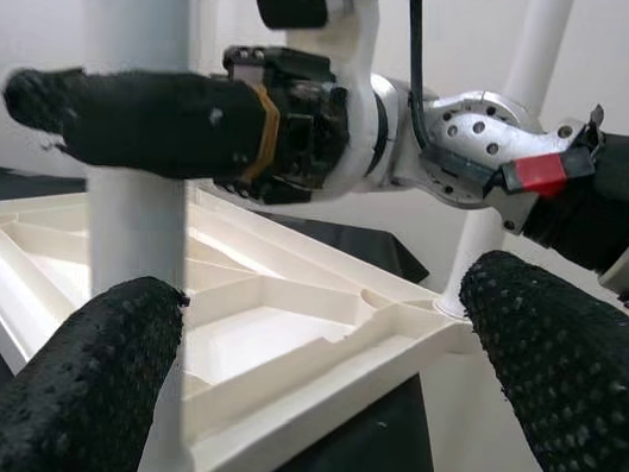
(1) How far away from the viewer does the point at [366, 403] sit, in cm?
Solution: Around 34cm
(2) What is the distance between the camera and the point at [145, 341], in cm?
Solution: Around 8cm
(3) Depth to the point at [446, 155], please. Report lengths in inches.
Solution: Around 9in
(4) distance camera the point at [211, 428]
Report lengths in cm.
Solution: Around 26cm
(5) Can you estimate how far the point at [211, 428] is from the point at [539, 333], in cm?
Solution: Around 23cm
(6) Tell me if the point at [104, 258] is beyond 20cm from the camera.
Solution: No
